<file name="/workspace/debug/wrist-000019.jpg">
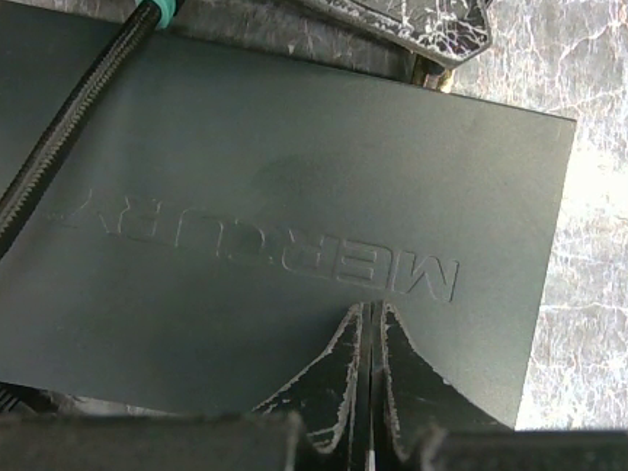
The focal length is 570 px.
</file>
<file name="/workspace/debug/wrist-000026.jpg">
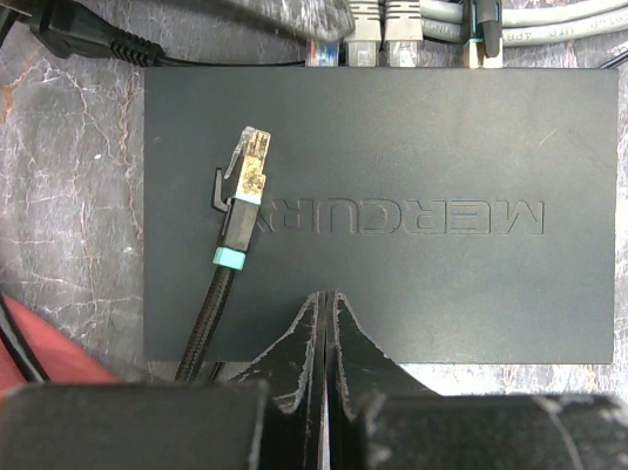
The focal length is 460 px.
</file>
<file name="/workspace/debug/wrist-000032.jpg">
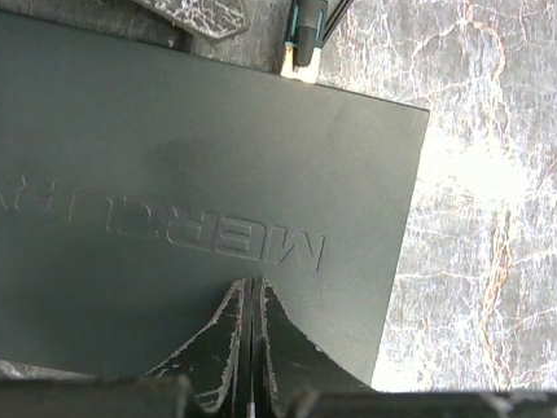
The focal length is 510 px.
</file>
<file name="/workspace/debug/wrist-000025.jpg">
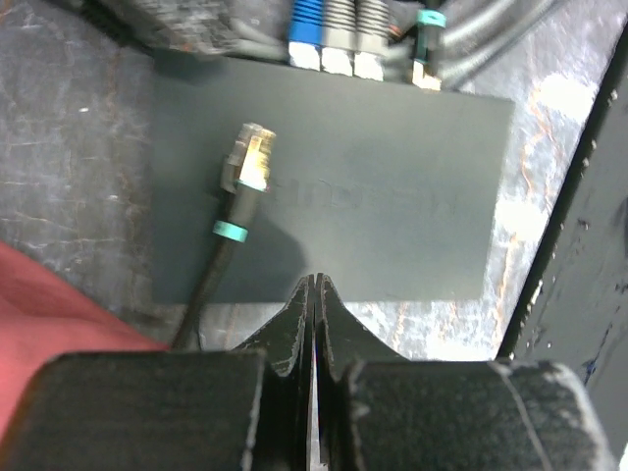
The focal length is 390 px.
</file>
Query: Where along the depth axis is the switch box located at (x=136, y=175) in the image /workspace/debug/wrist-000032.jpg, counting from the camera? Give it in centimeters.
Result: Somewhere near 14.8 cm.
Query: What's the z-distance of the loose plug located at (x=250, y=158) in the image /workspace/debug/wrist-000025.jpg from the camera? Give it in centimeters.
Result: It's roughly 14.7 cm from the lens.
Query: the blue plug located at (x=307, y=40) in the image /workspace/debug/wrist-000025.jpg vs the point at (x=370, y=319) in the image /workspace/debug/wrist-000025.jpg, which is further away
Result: Probably the point at (x=370, y=319) in the image /workspace/debug/wrist-000025.jpg.
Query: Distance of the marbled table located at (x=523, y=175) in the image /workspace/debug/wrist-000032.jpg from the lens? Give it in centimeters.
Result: Maybe 19.1 cm.
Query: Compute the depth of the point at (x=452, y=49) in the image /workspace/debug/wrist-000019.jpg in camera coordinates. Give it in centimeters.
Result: It's roughly 13.7 cm from the lens.
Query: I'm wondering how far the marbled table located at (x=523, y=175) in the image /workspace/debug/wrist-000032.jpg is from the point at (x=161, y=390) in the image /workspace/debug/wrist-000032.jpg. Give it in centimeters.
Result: Looks like 18.7 cm.
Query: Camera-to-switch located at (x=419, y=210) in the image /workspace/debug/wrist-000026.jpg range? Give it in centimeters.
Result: It's about 15.1 cm away.
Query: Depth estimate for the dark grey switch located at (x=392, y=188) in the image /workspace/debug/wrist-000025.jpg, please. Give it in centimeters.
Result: It's roughly 17.5 cm from the lens.
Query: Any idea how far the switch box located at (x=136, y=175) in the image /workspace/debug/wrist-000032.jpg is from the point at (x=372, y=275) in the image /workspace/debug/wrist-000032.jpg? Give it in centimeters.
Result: My estimate is 7.7 cm.
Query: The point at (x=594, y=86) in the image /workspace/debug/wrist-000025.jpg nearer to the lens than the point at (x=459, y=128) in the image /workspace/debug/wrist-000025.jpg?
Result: No.
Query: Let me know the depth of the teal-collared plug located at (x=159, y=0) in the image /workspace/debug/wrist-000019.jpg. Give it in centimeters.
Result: Depth: 15.5 cm.
